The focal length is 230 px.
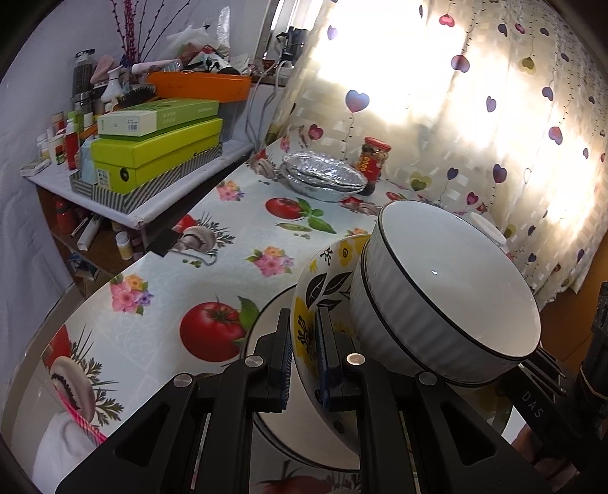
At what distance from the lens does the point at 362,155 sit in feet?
1.608

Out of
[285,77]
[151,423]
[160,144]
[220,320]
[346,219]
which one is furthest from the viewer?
[285,77]

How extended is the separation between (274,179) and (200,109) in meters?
0.227

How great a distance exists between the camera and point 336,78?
0.502 m

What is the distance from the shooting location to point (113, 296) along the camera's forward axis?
179 mm

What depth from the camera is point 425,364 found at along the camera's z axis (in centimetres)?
7.7

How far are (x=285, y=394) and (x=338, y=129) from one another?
2.196ft

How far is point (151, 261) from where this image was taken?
0.247 meters

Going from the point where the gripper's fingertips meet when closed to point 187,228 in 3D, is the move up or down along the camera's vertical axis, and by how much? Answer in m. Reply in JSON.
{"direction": "up", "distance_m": 0.072}

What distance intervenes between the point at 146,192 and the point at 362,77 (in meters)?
0.589

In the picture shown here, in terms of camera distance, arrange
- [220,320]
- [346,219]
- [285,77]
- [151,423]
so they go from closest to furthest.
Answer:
[151,423] → [220,320] → [346,219] → [285,77]

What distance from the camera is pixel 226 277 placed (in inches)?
10.31

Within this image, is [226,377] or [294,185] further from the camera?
[294,185]

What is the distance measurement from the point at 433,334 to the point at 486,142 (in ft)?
2.493

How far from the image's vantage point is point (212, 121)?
1.421 ft

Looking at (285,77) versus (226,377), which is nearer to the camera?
(226,377)

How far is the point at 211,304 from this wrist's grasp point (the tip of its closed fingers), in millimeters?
140

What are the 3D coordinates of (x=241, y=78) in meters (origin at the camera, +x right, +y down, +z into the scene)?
(-0.159, -0.458, 0.463)

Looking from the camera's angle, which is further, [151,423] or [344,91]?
[344,91]

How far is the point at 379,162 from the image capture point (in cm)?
48.1

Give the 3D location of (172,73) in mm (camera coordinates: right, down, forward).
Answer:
(-327, -455, 384)

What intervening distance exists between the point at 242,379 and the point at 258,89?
0.747m

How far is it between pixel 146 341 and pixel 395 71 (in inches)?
30.02

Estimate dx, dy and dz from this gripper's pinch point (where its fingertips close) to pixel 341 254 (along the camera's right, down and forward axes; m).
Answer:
(0.025, -0.035, 0.019)

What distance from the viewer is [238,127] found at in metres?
0.654

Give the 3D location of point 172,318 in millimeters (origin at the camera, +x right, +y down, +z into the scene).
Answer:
(-131, 65, 204)

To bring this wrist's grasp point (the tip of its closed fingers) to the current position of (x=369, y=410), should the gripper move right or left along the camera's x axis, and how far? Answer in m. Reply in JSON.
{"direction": "right", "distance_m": 0.020}
